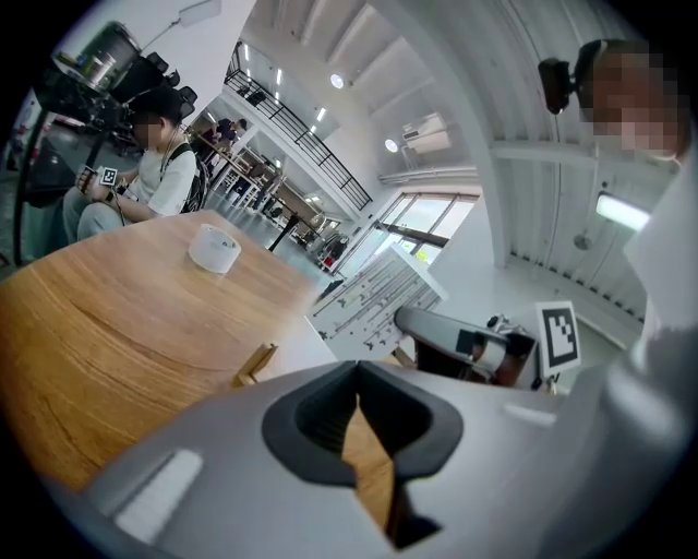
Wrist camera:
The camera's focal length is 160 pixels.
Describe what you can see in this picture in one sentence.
A fisheye view over black gripper jaws shows a wooden table with a translucent round object on it, another gripper with a black-and-white square marker to the right, and people in a large, bright indoor space with a railed upper level.
Is the spot at 252,364 out past 0.097 meters from the camera? (yes/no)
Yes
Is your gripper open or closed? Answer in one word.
Closed
Where along the depth axis is the surface at 414,316, counting from the camera? Tell me briefly.
About 0.15 meters from the camera.
Could you tell me how far apart the card at 375,292 and the spot at 252,364 really are? Tell me briefly.
Close to 0.17 meters.
depth check: the surface at 338,131 vs the card at 375,292, which is farther
Tell me briefly.
Probably the surface at 338,131.
